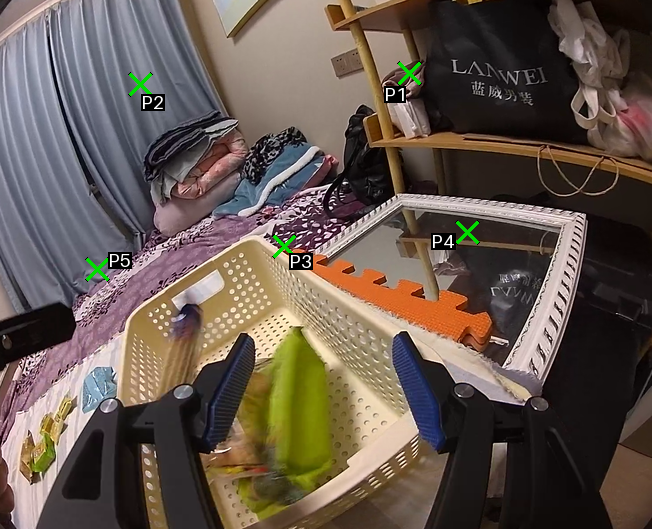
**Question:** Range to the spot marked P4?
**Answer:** 38.8cm

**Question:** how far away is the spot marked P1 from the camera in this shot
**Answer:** 48.1cm

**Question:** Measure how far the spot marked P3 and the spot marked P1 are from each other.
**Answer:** 55.9cm

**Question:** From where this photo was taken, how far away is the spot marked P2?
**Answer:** 115.6cm

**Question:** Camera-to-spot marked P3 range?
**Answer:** 76.6cm

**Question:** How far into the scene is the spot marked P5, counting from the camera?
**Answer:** 119.3cm

